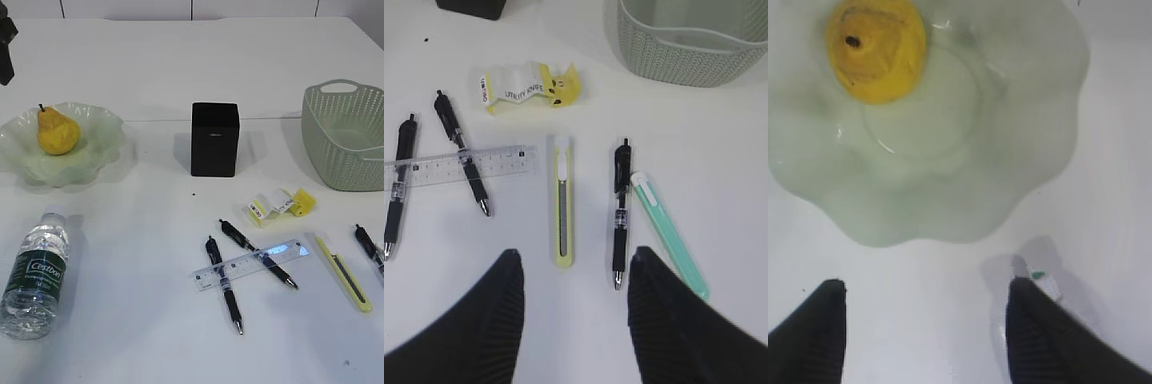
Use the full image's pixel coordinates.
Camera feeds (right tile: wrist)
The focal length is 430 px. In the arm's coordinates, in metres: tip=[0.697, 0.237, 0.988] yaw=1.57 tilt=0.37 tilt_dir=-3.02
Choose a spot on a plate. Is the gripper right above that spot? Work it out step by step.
Plate: at (927, 175)
Spot straight below the gripper: (934, 237)
Gap right in the image ≈ -0.007 m
Gap up in the image ≈ 0.047 m
Image right, in the arm's axes = (cos(yaw), sin(yaw)) = (cos(1.57), sin(1.57)) = (0.001, 1.000)
Image up, in the arm's axes = (-sin(yaw), cos(yaw)) = (-1.000, 0.001)
Move = gap right × image right + gap up × image up = -0.007 × (0.001, 1.000) + 0.047 × (-1.000, 0.001) = (-0.047, -0.007) m
New position = tip + move = (0.697, 0.237) + (-0.047, -0.007) = (0.650, 0.230) m
Distance to move = √((-0.047)² + (-0.007)²) = 0.048 m
Lined up (within 0.02 m)? 0.048 ≥ 0.02, so no
